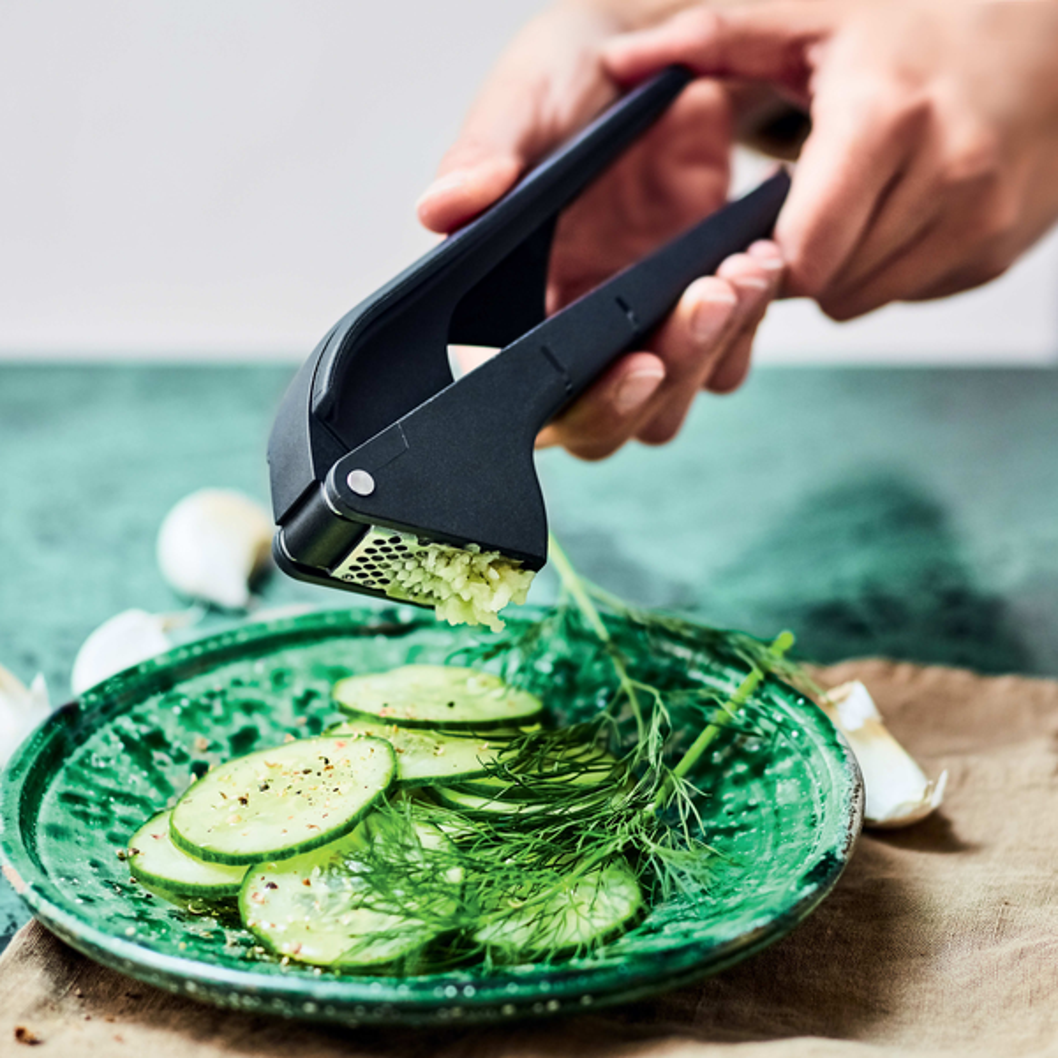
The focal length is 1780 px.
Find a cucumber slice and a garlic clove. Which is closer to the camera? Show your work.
Cucumber slice: at (283, 799), depth ≈ 37.3 cm
Garlic clove: at (882, 762), depth ≈ 42.9 cm
Comparison: 37.3 < 42.9
Closer to the camera: cucumber slice
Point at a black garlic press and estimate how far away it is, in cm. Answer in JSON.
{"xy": [485, 422], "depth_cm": 39.1}
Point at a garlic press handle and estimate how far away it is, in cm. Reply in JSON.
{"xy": [649, 290], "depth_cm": 45.1}
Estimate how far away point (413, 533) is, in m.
0.374
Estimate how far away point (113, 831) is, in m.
0.387
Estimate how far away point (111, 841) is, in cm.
38.2
